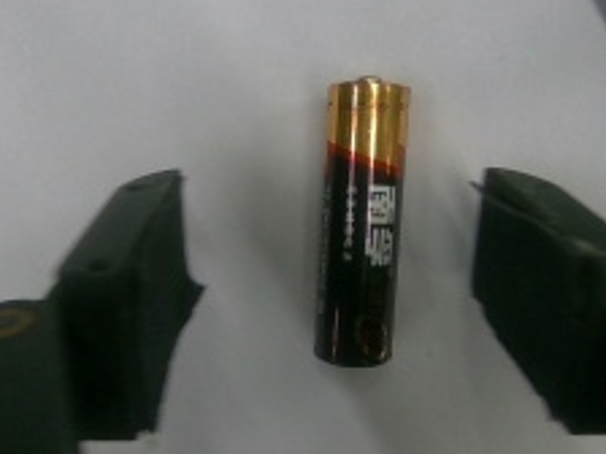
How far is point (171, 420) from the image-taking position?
11.9 centimetres

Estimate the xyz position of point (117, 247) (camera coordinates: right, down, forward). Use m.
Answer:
(-0.023, 0.003, 0.074)

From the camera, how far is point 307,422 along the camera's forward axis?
4.64 inches

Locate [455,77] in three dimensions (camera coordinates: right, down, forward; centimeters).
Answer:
(2.8, -2.8, 11.0)

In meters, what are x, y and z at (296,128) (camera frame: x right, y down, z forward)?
(-0.001, -0.019, 0.112)

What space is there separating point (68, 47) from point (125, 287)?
6.5cm

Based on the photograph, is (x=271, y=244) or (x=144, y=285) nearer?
(x=144, y=285)

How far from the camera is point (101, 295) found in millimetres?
68

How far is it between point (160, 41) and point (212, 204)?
3.3 cm

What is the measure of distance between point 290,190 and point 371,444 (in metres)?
0.053

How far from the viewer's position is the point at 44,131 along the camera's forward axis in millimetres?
115

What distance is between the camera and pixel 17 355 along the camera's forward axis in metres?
0.064

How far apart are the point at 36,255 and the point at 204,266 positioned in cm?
3.4

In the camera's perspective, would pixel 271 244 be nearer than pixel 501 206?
No

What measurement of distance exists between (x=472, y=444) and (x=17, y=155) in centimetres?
10.7

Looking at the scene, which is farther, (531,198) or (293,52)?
(293,52)

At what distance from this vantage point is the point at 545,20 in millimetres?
109

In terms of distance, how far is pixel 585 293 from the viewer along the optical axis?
71 mm

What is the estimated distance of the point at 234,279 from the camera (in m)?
0.116

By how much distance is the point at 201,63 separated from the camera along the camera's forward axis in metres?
0.112

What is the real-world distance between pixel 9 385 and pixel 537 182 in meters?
0.076
